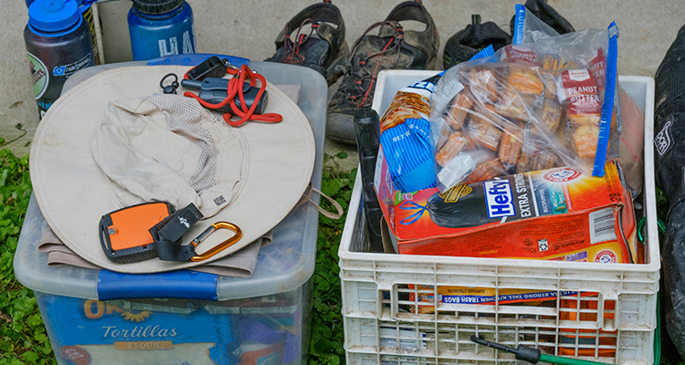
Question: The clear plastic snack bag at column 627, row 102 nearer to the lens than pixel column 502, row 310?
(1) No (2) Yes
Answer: 1

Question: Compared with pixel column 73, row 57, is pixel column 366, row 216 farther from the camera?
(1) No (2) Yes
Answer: 1

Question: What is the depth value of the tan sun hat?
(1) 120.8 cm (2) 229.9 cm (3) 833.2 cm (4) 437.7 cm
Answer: 1

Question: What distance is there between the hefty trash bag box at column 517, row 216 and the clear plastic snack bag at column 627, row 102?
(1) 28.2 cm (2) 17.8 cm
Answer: 1

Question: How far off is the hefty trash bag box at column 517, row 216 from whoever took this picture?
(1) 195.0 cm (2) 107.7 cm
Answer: 2

